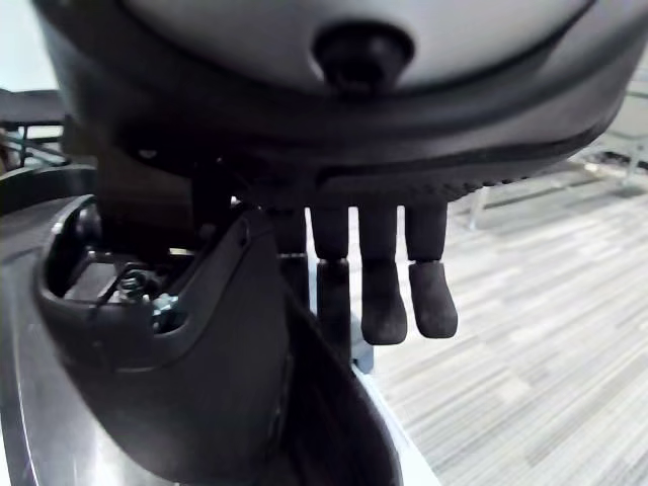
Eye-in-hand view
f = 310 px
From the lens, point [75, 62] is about 5 cm away.
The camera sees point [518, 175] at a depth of 7 cm.
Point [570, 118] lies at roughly 5 cm from the camera.
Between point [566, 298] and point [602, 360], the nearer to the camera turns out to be point [602, 360].
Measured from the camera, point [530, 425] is 86 cm away.
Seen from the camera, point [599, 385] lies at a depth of 97 cm.
